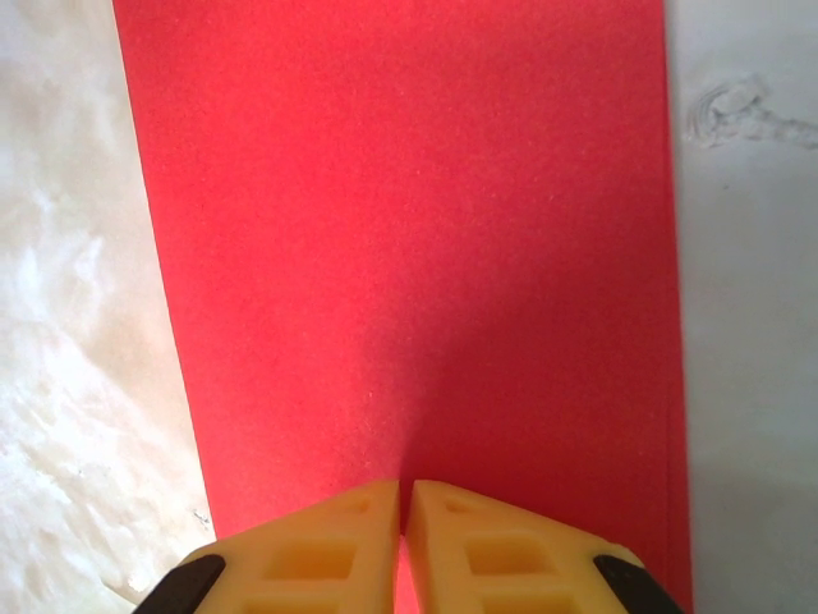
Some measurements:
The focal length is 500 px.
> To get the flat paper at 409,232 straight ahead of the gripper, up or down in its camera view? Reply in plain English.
Up.
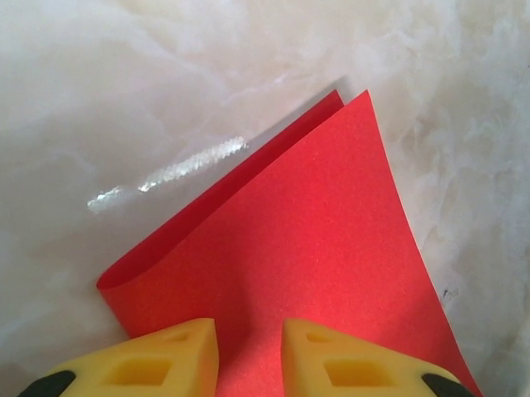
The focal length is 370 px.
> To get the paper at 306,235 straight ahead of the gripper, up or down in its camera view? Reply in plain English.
Up.
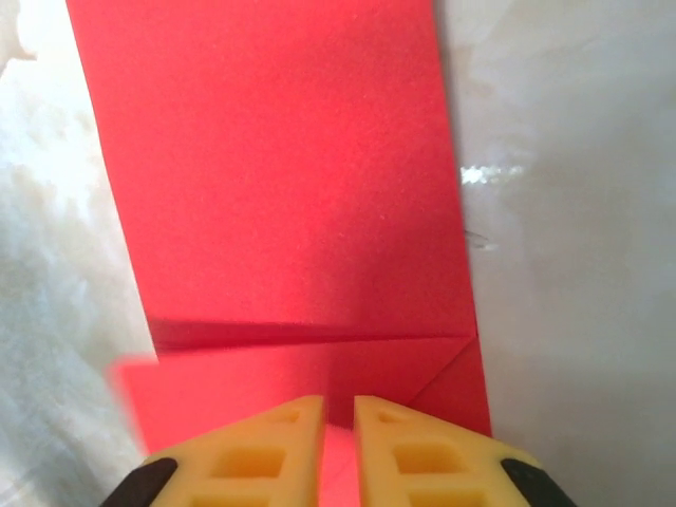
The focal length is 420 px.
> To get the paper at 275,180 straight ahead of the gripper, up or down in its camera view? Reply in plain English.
Up.
